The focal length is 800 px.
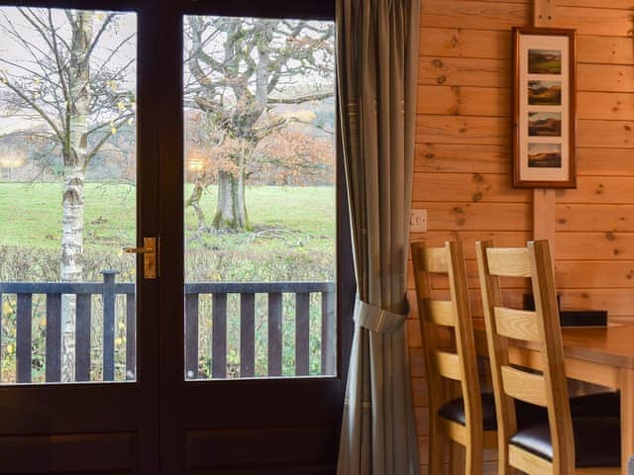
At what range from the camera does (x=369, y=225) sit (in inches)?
125

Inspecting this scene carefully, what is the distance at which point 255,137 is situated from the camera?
3.35 m

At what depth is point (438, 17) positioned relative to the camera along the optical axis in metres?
3.36

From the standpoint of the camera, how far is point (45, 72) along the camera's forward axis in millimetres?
3213

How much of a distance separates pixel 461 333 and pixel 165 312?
1.21 m

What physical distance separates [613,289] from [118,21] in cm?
237

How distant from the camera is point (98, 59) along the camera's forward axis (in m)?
3.25

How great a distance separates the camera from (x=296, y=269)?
133 inches

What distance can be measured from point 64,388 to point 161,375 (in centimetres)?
38

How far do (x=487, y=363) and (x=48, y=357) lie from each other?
70.1 inches

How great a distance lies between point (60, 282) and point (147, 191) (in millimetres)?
502

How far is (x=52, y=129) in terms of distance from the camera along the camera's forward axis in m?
3.22

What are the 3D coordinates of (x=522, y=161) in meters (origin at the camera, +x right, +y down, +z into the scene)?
(0.87, -0.32, 3.38)

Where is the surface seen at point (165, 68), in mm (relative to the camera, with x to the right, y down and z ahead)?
(-613, -685, 3254)

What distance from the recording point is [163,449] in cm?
324

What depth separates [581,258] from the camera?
3.45 metres

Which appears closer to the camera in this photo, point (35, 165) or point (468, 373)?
point (468, 373)

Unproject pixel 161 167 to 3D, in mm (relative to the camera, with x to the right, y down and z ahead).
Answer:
(-627, -282, 3244)

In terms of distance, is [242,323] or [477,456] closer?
[477,456]

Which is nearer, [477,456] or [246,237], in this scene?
[477,456]

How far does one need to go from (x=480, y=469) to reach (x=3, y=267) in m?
1.98
